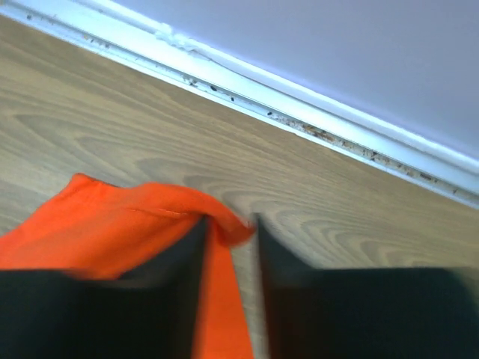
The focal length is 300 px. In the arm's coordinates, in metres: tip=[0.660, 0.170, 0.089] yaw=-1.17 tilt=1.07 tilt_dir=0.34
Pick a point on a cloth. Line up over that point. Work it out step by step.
Cloth: at (97, 229)
Spot straight below the gripper: (224, 225)
Offset right in the image ≈ -0.083 m
Offset up in the image ≈ -0.003 m
Image right, in the arm's axes = (cos(yaw), sin(yaw)) = (cos(-1.17), sin(-1.17)) = (0.390, -0.921)
Image up, in the arm's axes = (-sin(yaw), cos(yaw)) = (0.921, 0.390)
Move = offset right × image right + offset up × image up = -0.083 × (0.390, -0.921) + (-0.003) × (0.921, 0.390) = (-0.035, 0.075) m
Target = tip + move = (0.660, 0.170) + (-0.035, 0.075) = (0.625, 0.245) m
Length of the move = √((-0.035)² + 0.075²) = 0.083 m
Lined up before moving (within 0.02 m)? 0.083 ≥ 0.02, so no
